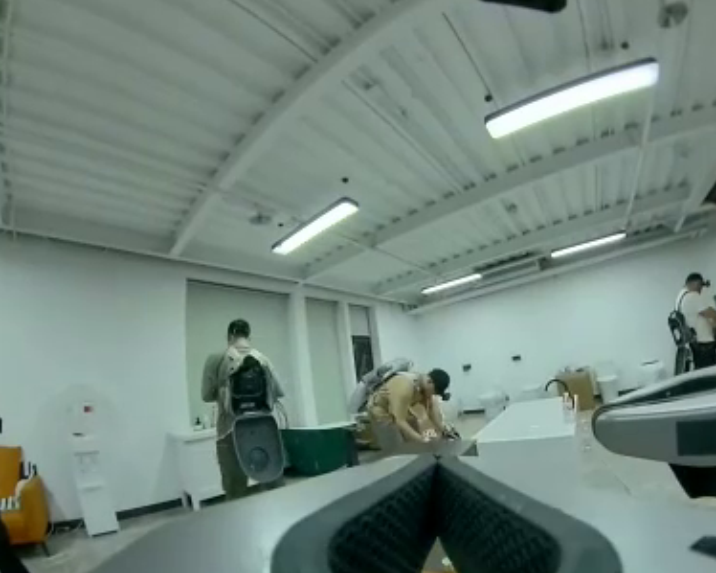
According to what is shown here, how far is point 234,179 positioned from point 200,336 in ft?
6.903

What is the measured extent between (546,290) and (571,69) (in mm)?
3763

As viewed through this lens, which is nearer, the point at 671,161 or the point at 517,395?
the point at 671,161

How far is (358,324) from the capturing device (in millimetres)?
5204

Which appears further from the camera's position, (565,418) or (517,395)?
(517,395)

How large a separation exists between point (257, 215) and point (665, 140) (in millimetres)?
3660

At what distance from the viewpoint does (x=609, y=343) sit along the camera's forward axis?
3.540m

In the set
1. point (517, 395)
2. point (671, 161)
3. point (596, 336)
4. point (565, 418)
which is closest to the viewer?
point (565, 418)

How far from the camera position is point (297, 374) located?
420.0 centimetres

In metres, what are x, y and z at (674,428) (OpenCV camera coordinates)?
(0.142, 0.064, 0.072)

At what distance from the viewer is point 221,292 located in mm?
3858

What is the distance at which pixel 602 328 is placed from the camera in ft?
11.957

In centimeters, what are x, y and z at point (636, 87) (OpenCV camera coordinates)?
(156.0, -130.2, 106.8)

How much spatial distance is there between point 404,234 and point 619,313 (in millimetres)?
3800

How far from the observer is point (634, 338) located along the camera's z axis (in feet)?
10.829

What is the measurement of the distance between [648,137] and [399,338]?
179.51 inches

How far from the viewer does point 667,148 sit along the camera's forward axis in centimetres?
180.0

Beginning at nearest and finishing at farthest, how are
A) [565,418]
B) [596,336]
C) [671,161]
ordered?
1. [565,418]
2. [671,161]
3. [596,336]

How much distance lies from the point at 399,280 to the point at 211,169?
3.492 meters

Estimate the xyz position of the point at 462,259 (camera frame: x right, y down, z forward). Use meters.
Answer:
(1.673, -0.464, 4.501)

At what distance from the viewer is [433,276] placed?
15.678ft

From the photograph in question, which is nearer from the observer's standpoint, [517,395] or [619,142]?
[619,142]

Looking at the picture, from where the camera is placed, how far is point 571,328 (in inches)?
155.72
